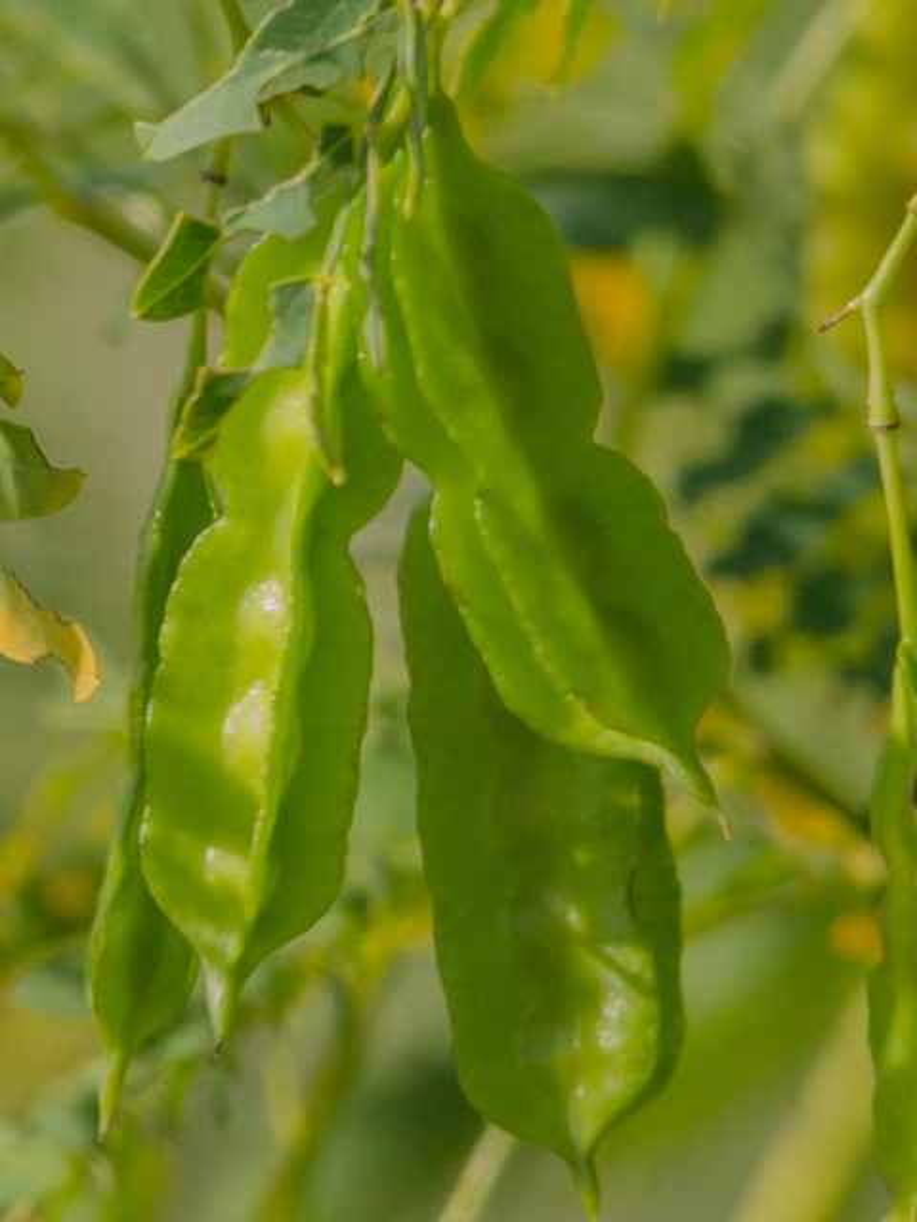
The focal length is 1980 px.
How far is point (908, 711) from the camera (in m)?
0.214
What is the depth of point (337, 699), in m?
0.217
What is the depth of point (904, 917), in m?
0.212
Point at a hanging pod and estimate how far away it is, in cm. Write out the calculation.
Pixel: (264, 684)
Edges: (218, 1039), (304, 363)
Size in pixels = √((304 - 218)² + (1039 - 363)²) = 681 px
Physical size ≈ 7.4 cm
Depth = focal length × physical size / size in pixels = 1980 × 7.4 / 681 = 21.5 cm
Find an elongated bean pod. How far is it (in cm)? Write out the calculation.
Pixel: (125, 904)
Edges: (102, 1127), (182, 388)
Size in pixels = √((182 - 102)² + (1127 - 388)²) = 743 px
Physical size ≈ 8.4 cm
Depth = focal length × physical size / size in pixels = 1980 × 8.4 / 743 = 22.4 cm
